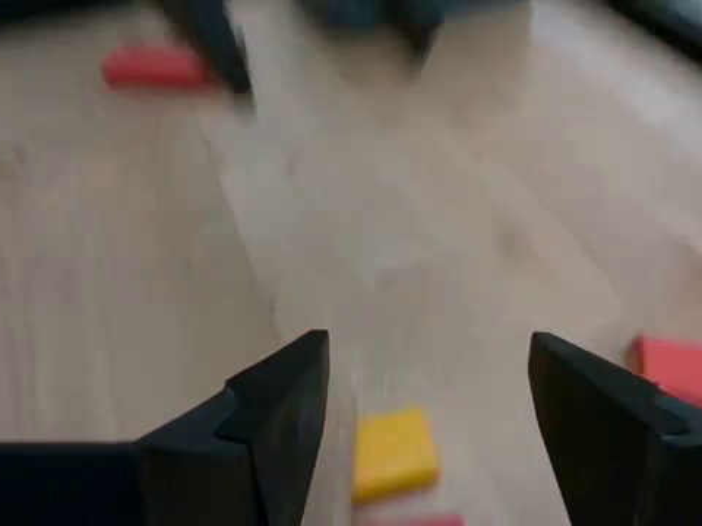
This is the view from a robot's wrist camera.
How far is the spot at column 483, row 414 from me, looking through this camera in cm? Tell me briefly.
Looks like 17 centimetres.
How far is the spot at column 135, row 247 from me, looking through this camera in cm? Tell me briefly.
Looks like 23 centimetres.
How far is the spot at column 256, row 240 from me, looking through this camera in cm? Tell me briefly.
Looks like 23 centimetres.
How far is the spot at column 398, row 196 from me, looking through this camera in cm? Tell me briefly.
Looks like 24 centimetres.
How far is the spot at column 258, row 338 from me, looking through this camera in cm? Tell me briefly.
Looks like 20 centimetres.
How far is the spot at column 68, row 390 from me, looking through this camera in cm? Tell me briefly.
Looks like 19 centimetres.
